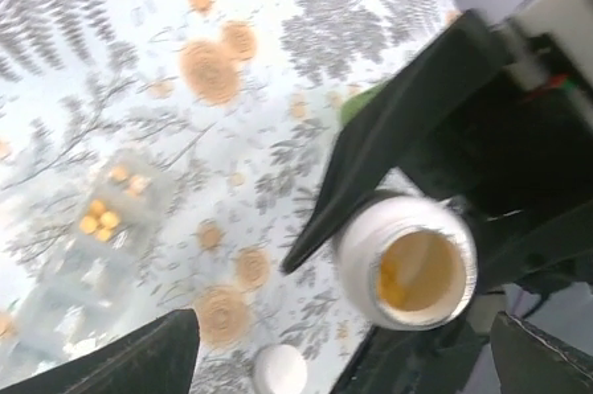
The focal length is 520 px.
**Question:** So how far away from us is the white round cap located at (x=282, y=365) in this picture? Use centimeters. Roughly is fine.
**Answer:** 37

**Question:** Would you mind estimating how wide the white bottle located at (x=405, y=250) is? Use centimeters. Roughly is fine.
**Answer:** 5

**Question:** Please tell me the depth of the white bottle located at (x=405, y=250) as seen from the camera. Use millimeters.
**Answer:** 183

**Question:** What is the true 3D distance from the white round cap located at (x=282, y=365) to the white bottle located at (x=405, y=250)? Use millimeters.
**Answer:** 216

